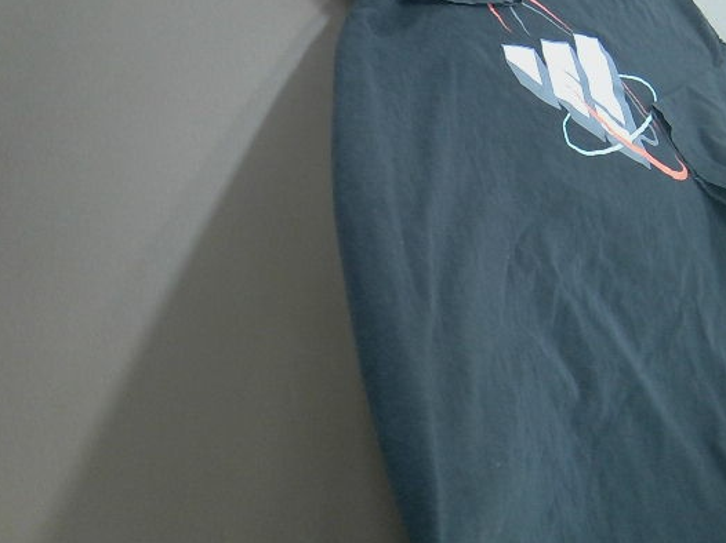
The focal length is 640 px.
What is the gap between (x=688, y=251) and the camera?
50.9 centimetres

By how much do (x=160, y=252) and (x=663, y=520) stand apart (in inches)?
12.57

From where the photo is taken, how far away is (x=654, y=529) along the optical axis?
1.202 feet

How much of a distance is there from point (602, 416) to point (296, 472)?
0.197m

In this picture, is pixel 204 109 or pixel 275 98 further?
pixel 275 98

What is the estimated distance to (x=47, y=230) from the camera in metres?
0.270

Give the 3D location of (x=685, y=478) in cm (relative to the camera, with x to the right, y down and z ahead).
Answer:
(20.2, 13.0, 39.5)

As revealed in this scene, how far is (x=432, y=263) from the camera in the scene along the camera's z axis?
35.5cm

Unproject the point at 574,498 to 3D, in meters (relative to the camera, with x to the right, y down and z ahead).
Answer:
(0.115, 0.123, 0.346)

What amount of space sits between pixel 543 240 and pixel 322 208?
0.509 feet

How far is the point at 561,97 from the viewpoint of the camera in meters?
0.493

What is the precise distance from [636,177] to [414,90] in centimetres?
21.7

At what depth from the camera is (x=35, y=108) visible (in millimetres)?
286

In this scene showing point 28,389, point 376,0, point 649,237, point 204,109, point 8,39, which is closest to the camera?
point 28,389

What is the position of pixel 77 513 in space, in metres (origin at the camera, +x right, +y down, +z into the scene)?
(-0.104, 0.089, 0.240)

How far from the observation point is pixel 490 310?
361 mm

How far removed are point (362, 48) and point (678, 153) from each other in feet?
1.086

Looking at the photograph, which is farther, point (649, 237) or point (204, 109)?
point (649, 237)

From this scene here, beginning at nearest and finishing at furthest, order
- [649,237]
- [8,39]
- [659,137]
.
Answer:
[8,39] → [649,237] → [659,137]

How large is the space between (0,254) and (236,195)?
10.6 centimetres

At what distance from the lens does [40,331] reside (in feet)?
0.838

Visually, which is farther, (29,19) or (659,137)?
(659,137)

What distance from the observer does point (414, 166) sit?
15.05 inches
